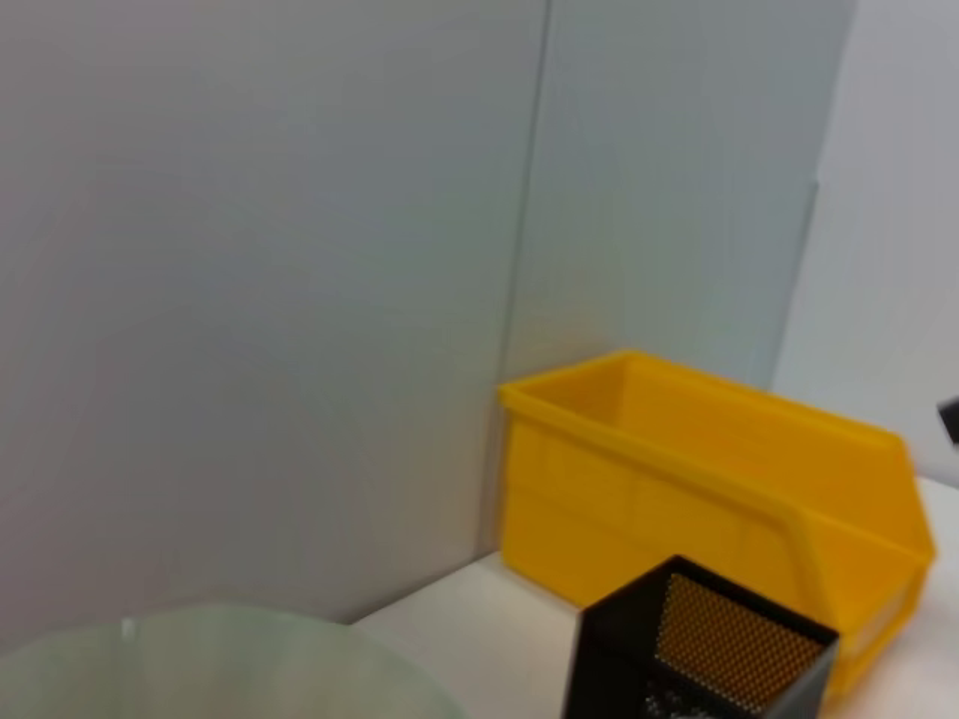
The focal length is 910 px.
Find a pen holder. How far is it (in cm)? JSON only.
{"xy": [705, 652], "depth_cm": 38.0}
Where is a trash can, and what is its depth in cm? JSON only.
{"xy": [719, 480], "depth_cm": 44.3}
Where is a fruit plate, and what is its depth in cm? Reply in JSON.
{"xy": [227, 659], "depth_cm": 39.5}
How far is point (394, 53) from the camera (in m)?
0.409
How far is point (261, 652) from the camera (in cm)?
39.7
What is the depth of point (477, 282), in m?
0.495
